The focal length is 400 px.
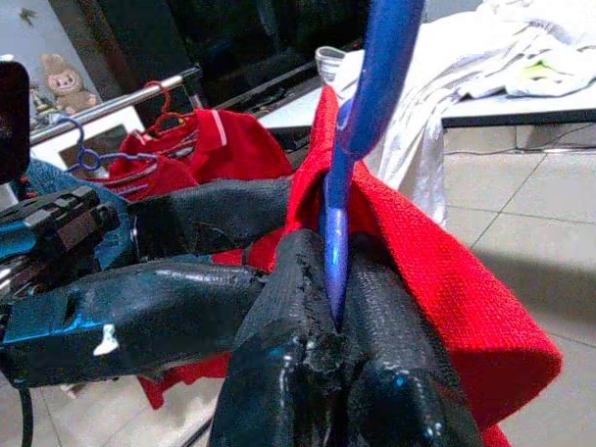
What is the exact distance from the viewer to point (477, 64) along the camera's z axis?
67.2 cm

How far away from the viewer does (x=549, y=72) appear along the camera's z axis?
62.5 centimetres

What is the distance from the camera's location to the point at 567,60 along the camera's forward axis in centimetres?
61.9

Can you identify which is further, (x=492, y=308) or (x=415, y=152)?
(x=415, y=152)

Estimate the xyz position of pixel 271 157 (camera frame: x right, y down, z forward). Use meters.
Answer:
(-0.064, -0.156, 0.916)

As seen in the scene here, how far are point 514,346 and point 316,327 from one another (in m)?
0.037

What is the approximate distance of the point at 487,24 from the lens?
2.302 ft

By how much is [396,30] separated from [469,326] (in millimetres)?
52

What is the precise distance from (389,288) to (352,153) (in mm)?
25

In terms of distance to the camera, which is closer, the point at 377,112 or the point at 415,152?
the point at 377,112

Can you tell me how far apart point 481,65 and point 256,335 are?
0.752 meters

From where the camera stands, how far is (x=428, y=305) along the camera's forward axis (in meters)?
0.072

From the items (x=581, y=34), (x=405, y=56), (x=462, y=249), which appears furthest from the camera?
(x=581, y=34)

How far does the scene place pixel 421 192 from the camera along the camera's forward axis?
0.757m

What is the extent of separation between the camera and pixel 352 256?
7.8cm

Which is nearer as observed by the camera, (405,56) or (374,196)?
(405,56)

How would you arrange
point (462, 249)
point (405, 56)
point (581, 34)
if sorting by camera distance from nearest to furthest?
1. point (405, 56)
2. point (462, 249)
3. point (581, 34)

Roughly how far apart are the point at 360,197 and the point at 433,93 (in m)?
0.670

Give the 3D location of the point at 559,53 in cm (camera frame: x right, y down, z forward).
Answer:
(42.3, -27.6, 63.2)

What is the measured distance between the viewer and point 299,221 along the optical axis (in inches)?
3.68

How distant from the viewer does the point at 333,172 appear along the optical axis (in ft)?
0.247

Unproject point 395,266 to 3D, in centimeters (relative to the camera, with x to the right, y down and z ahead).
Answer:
(1.9, 0.8, 7.6)
